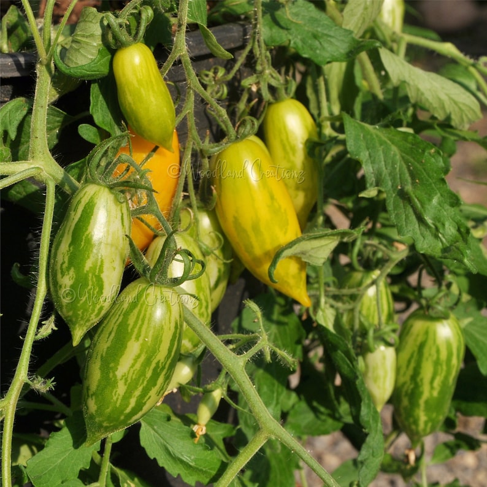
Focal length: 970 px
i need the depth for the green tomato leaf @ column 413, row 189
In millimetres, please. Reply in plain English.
Seen from the camera, the green tomato leaf @ column 413, row 189 lies at a depth of 394 millimetres.
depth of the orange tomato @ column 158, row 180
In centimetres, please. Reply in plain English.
The depth of the orange tomato @ column 158, row 180 is 38.6 centimetres.
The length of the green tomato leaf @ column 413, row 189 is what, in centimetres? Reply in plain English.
Taking its longest dimension, the green tomato leaf @ column 413, row 189 measures about 8.2 centimetres.
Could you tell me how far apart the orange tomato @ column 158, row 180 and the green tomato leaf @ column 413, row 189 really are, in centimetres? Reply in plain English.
The actual distance between the orange tomato @ column 158, row 180 and the green tomato leaf @ column 413, row 189 is close to 10.3 centimetres.
